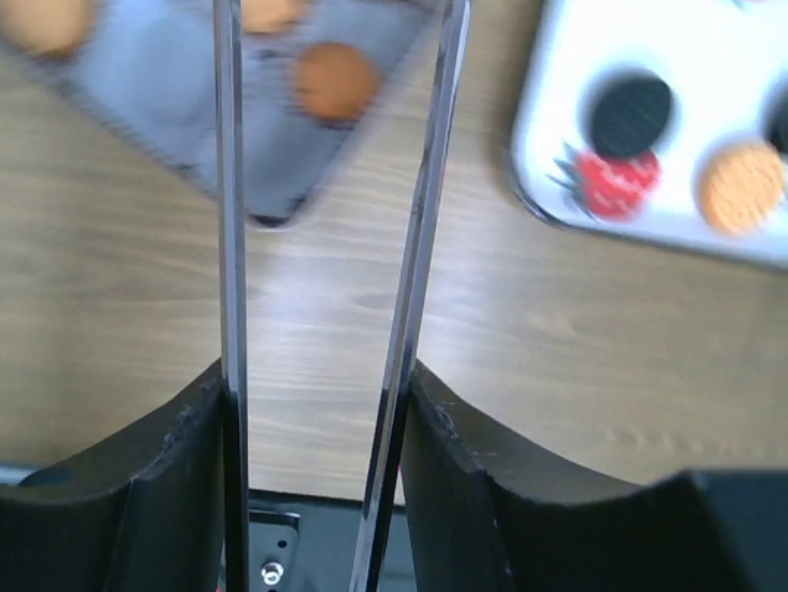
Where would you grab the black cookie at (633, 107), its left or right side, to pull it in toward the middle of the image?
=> left
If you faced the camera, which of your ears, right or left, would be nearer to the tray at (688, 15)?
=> left
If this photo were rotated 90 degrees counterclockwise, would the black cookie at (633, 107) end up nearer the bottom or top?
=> top
